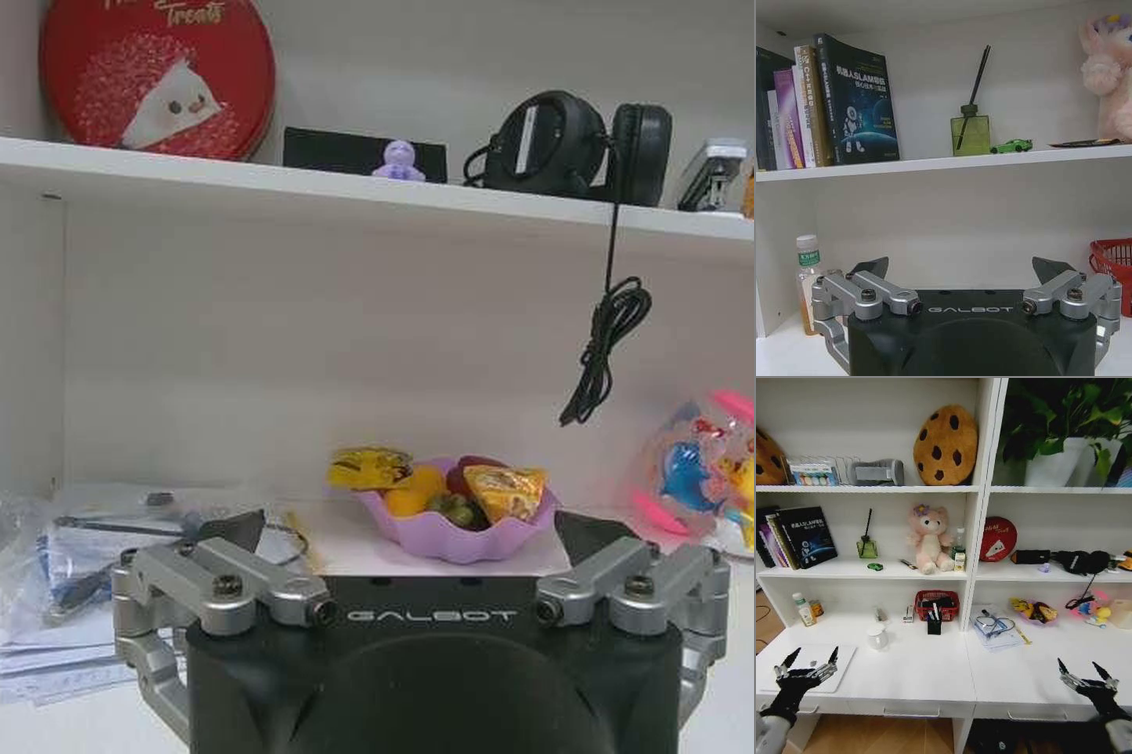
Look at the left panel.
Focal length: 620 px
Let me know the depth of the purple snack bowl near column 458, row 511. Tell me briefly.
Somewhere near 0.583 meters.
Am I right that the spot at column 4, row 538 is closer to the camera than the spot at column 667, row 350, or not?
Yes
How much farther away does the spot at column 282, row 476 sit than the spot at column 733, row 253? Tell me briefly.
Something like 0.101 meters.
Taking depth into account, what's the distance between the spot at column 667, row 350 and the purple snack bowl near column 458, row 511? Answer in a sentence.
My estimate is 0.383 meters.
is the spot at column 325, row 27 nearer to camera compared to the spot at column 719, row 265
Yes
